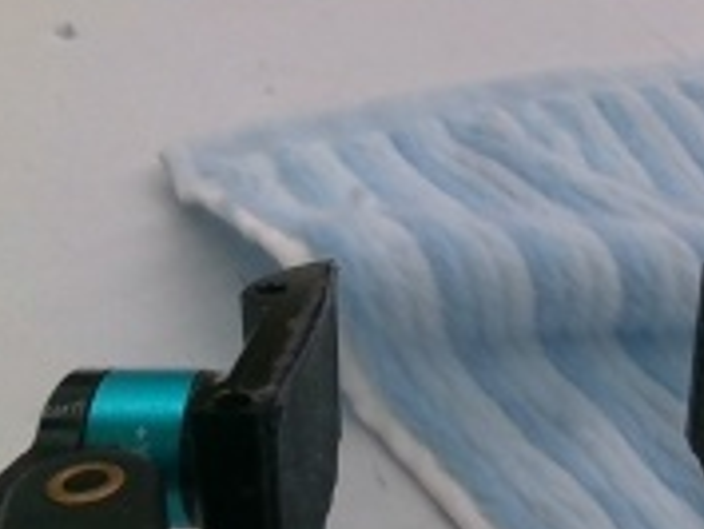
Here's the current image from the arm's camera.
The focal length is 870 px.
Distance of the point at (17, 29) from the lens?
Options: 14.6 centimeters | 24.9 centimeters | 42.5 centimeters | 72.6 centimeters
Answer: 24.9 centimeters
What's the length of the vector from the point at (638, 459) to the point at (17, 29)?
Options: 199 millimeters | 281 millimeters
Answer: 199 millimeters
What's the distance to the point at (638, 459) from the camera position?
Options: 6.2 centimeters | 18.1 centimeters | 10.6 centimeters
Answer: 18.1 centimeters
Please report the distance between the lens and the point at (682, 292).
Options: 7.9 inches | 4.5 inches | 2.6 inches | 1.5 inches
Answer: 7.9 inches
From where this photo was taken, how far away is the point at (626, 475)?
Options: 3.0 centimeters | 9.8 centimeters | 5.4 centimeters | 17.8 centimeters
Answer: 17.8 centimeters
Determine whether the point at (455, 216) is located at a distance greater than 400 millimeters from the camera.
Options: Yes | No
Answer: No
